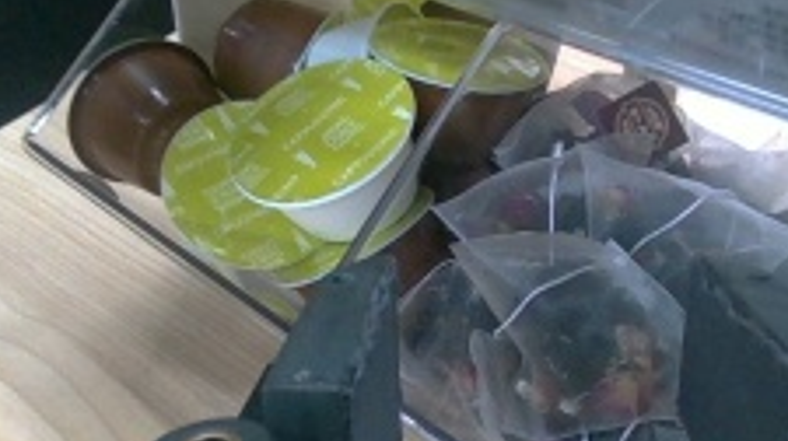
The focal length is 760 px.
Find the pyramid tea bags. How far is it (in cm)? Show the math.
Position in the image: (579, 316)
Endpoints: (559, 231), (590, 432)
Apparent size = sqrt((590 - 559)^2 + (432 - 231)^2) = 203 px
Physical size ≈ 4.8 cm
Distance = focal length * physical size / apparent size = 760 * 4.8 / 203 = 18.0 cm
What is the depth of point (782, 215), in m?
0.191
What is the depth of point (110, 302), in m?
0.294
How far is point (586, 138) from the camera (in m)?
0.208
